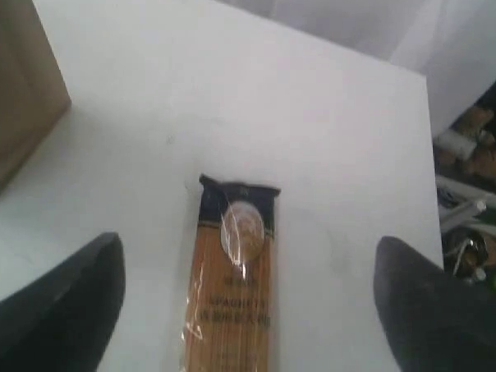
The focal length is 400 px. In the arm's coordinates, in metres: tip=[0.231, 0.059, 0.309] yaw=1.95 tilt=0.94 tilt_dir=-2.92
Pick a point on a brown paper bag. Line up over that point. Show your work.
Brown paper bag: at (29, 97)
Going straight down, the gripper lands at: (166, 366)
Offset right in the image ≈ -0.152 m
Offset up in the image ≈ 0.200 m
Image right, in the arm's axes = (cos(yaw), sin(yaw)) = (cos(1.95), sin(1.95)) = (-0.370, 0.929)
Image up, in the arm's axes = (-sin(yaw), cos(yaw)) = (-0.929, -0.370)
Move = offset right × image right + offset up × image up = -0.152 × (-0.370, 0.929) + 0.200 × (-0.929, -0.370) = (-0.130, -0.215) m
Goal = tip + move = (0.231, 0.059) + (-0.130, -0.215) = (0.101, -0.156) m
Length of the move = √((-0.130)² + (-0.215)²) = 0.251 m
Lined up before the move (within 0.02 m)? 0.251 ≥ 0.02, so no
